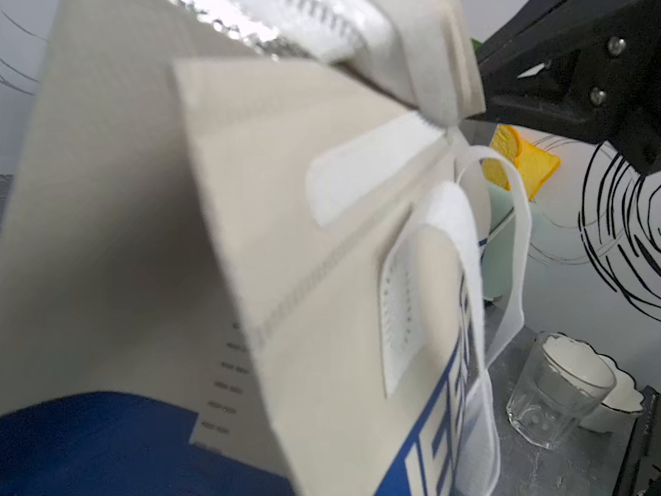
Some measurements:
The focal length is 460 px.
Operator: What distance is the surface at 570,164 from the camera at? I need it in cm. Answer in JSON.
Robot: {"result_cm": 69.1}
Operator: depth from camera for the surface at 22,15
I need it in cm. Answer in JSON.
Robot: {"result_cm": 58.3}
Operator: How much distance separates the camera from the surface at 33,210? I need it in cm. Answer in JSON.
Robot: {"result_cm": 6.4}
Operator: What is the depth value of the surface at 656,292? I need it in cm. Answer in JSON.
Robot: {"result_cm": 62.6}
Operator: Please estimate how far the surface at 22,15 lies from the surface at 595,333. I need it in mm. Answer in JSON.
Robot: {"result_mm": 859}
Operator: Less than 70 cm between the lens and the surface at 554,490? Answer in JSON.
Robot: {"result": true}
